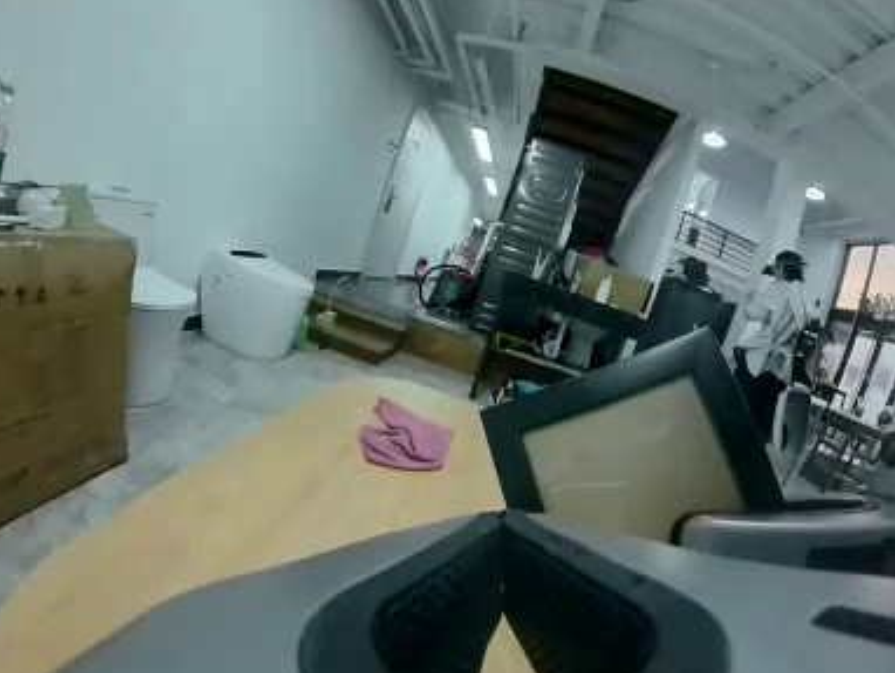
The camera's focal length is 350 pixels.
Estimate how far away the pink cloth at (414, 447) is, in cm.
64.4
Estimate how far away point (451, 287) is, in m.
3.36
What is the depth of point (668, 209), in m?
2.73
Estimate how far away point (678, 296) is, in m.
2.79
